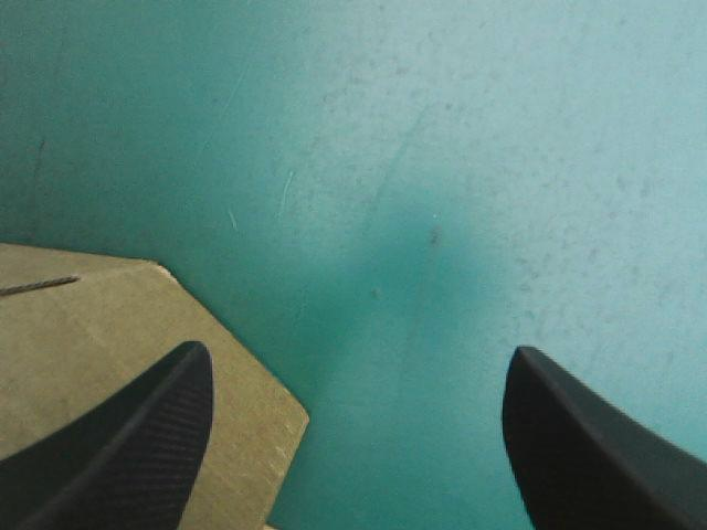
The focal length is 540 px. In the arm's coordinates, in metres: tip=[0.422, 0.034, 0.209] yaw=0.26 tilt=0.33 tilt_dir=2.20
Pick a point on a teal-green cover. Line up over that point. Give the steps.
Teal-green cover: at (464, 166)
Where the gripper would land: (387, 295)
Offset right in the image ≈ 0.032 m
Offset up in the image ≈ 0.060 m
Image right, in the arm's axes = (cos(yaw), sin(yaw)) = (cos(0.26), sin(0.26)) = (0.966, 0.257)
Image up, in the arm's axes = (-sin(yaw), cos(yaw)) = (-0.257, 0.966)
Move = offset right × image right + offset up × image up = 0.032 × (0.966, 0.257) + 0.060 × (-0.257, 0.966) = (0.015, 0.066) m
New position = tip + move = (0.422, 0.034) + (0.015, 0.066) = (0.437, 0.100) m
Distance to move = √(0.015² + 0.066²) = 0.068 m
Lined up before the move (within 0.02 m)? 0.068 ≥ 0.02, so no
